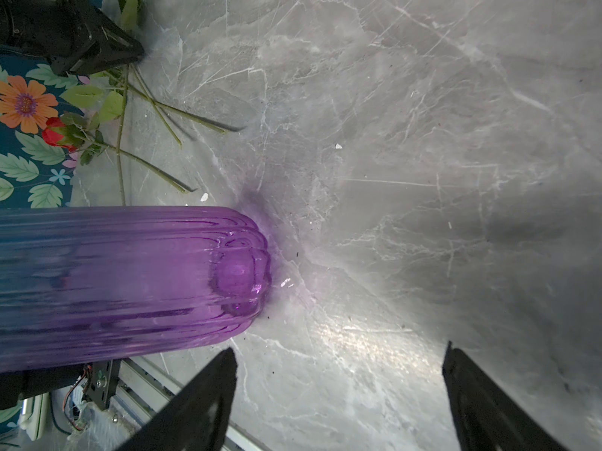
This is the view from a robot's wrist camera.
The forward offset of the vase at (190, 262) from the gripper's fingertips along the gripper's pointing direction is 81 millimetres.
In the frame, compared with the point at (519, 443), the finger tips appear higher.
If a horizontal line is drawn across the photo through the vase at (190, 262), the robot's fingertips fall below it.
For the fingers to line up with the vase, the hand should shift 101 millimetres left.
